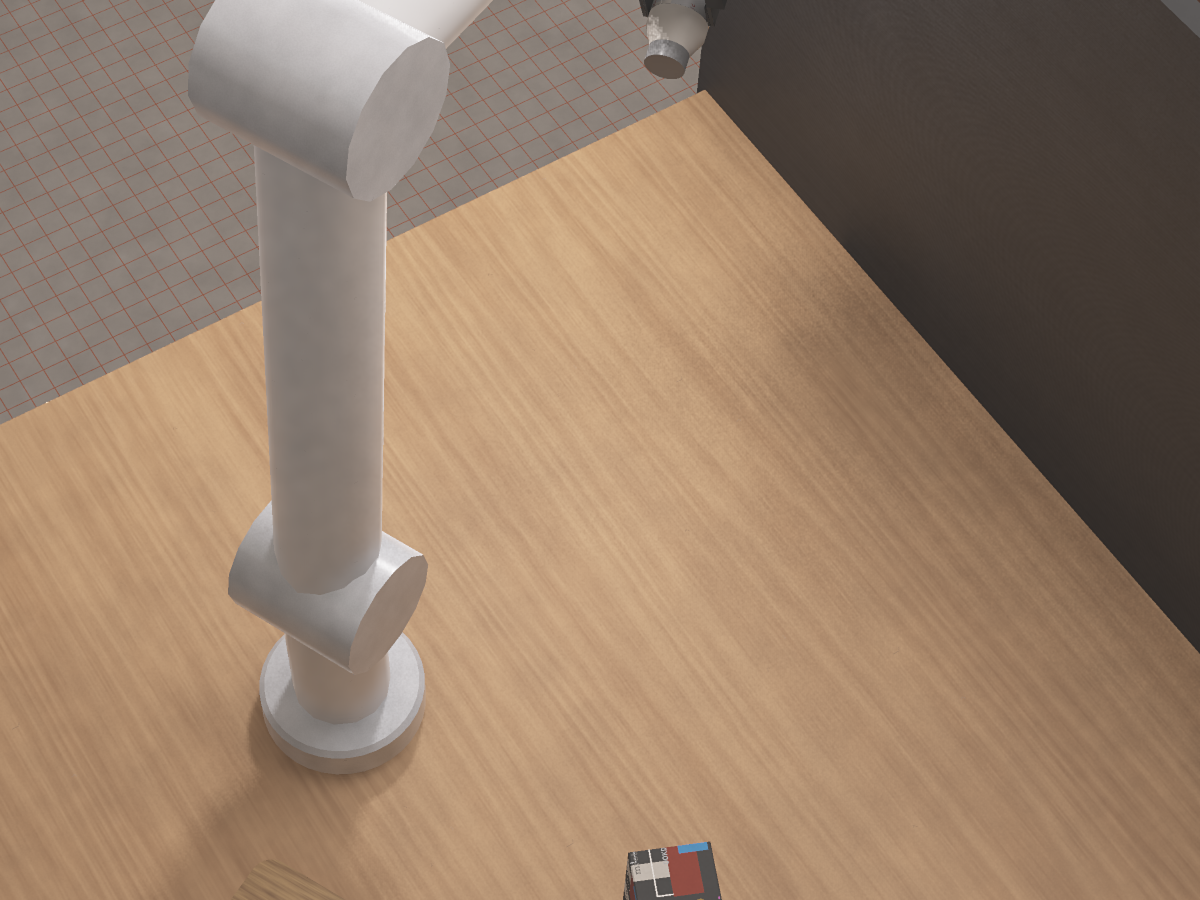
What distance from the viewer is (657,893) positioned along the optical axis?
53.78 inches

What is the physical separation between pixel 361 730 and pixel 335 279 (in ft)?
1.644

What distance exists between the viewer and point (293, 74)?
114.7cm

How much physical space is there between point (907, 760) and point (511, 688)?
0.302m

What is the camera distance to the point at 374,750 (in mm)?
1664

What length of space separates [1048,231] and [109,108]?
1805 mm

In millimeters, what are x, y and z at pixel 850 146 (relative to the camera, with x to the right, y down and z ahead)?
(206, -250, 1879)

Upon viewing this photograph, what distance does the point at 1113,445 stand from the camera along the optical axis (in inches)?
68.38

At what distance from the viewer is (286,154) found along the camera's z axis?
1.178m

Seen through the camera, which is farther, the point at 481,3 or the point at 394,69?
the point at 481,3

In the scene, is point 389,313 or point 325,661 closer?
point 325,661

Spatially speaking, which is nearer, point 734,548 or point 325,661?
point 325,661

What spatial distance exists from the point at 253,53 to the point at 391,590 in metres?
0.478

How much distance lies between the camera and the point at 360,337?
1.318m

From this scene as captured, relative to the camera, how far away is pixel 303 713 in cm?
167.4

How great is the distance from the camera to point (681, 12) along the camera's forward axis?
160.9 cm

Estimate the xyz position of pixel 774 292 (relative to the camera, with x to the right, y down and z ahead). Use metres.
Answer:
(0.148, -0.134, 1.943)

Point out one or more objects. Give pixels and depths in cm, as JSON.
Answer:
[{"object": "bottle", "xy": [674, 35], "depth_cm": 160.8}]
